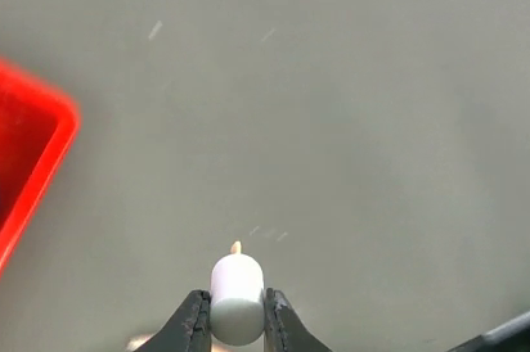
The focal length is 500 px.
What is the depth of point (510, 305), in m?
0.563
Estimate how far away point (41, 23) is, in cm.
43.9
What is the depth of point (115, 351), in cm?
43.5
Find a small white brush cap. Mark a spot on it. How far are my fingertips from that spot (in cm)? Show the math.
Where the fingertips would meet: pixel (237, 301), depth ~ 14.9 cm
Small white brush cap: pixel (236, 294), depth ~ 13.4 cm
Ahead = object depth - fingertip depth = 13.4 - 14.9 = -1.5 cm
Right of the fingertips ~ 0.0 cm
Down from the fingertips ~ -0.4 cm
Total distance = sqrt(ahead**2 + right**2 + down**2) = sqrt((-1.5)**2 + 0.0**2 + (-0.4)**2) = 1.6 cm
